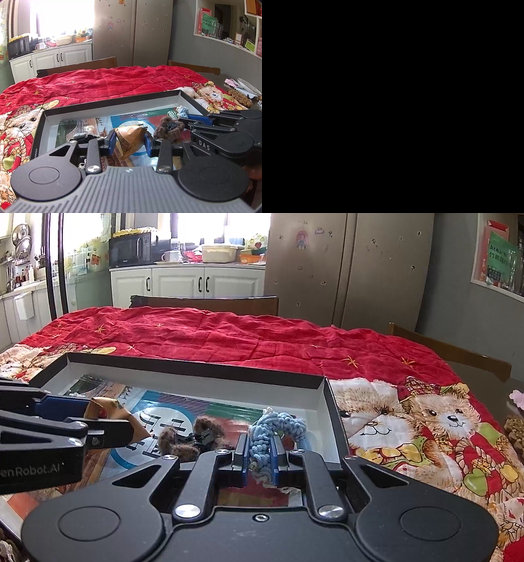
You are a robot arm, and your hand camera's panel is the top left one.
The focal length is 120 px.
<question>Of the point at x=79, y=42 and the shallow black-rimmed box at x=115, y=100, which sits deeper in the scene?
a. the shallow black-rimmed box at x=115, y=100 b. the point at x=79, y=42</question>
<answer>b.</answer>
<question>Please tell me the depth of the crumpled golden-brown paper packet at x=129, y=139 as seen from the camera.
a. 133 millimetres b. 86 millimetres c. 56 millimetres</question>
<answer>a.</answer>
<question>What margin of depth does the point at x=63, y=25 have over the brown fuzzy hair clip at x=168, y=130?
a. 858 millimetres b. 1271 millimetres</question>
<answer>b.</answer>
